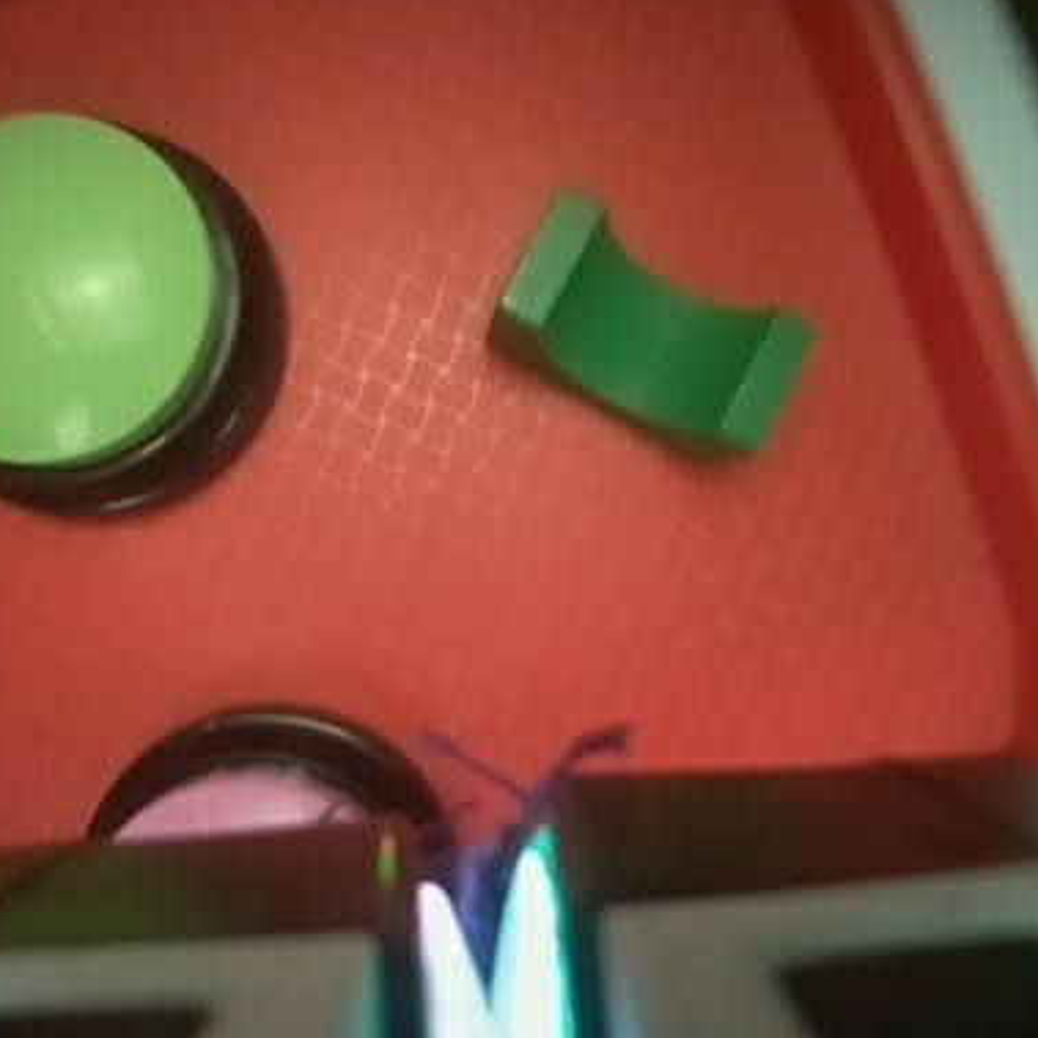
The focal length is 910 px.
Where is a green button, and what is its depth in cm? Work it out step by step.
Location: (39, 273)
Opposite edges: (43, 116), (43, 465)
Size in pixels = 465 - 116 = 349 px
Actual size ≈ 6.8 cm
Distance = focal length · actual size / size in pixels = 910 · 6.8 / 349 = 17.7 cm
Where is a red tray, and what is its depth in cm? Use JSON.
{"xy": [443, 547], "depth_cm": 20.8}
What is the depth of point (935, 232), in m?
0.20
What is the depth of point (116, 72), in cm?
20.3
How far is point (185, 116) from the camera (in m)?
0.20
